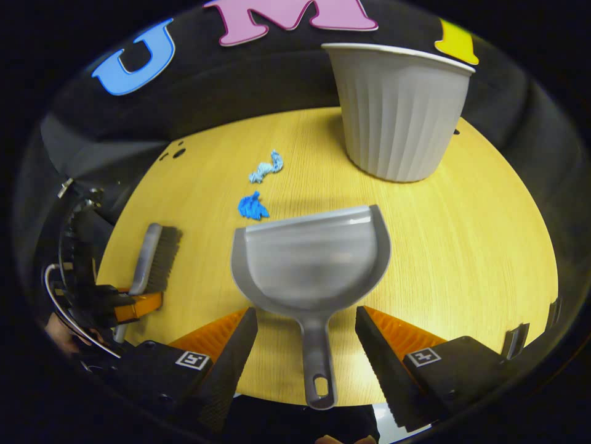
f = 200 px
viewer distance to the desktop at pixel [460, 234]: 0.201 metres
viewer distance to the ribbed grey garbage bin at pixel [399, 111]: 0.165 metres
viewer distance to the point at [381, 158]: 0.245 metres
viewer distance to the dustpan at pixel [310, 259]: 0.238 metres
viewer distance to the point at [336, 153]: 0.348 metres
